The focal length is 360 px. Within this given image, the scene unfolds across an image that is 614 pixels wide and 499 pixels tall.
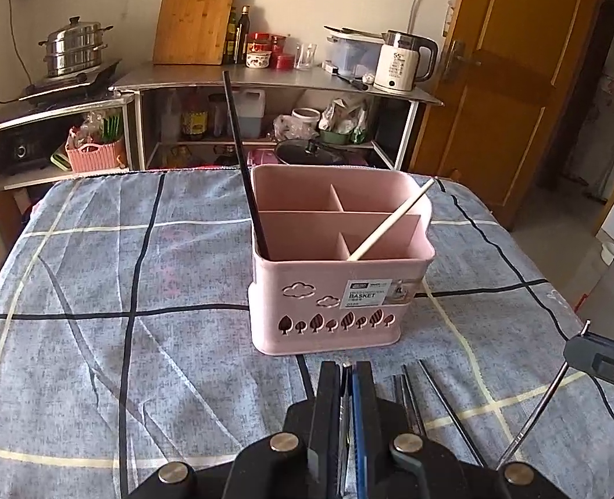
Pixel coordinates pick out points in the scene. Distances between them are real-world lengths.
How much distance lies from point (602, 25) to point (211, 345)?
3.511m

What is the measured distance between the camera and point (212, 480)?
0.219 ft

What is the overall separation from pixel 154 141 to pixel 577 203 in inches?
137.24

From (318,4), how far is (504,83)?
0.902m

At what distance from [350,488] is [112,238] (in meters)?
0.402

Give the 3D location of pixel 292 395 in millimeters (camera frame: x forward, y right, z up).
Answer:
(285, -14, -123)

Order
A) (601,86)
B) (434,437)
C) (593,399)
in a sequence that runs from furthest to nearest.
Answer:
(601,86), (593,399), (434,437)

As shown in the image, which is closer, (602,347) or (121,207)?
(602,347)

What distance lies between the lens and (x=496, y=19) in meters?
1.107

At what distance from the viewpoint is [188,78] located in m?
1.108

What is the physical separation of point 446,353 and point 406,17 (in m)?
1.655

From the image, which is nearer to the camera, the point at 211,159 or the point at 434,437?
the point at 434,437

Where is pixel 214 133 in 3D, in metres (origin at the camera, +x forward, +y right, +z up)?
(1.511, -0.422, 0.520)

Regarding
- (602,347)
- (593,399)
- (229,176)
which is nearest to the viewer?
(602,347)

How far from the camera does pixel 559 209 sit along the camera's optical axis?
2.495 metres

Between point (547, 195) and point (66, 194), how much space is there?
3372mm

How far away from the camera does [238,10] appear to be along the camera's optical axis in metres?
1.269

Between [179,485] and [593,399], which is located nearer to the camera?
[179,485]

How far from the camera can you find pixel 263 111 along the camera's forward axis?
1472 mm

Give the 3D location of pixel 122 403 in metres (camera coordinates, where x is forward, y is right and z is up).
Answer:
(0.253, -0.160, -0.125)

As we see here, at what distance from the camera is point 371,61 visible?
1303 mm

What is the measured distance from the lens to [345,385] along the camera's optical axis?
11.2 cm

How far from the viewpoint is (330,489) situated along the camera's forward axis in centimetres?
6.6
